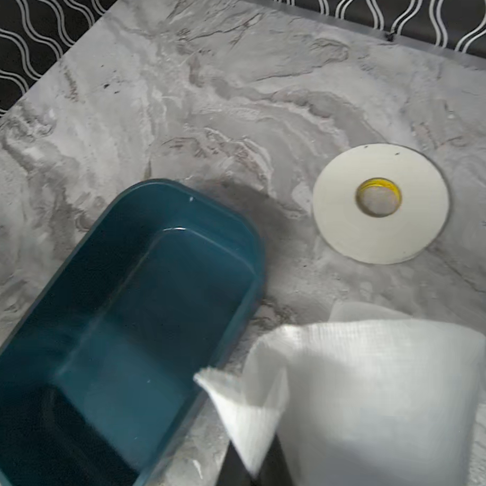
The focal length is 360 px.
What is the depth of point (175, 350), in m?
0.326
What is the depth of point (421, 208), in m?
0.324
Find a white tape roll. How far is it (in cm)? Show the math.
Pixel: (379, 189)
Edges: (313, 204), (449, 204)
Apparent size = 449 - 313 = 136 px
Real size ≈ 12.3 cm
Distance from the camera = focal length * real size / apparent size = 360 * 12.3 / 136 = 32.6 cm
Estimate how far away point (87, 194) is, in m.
0.429
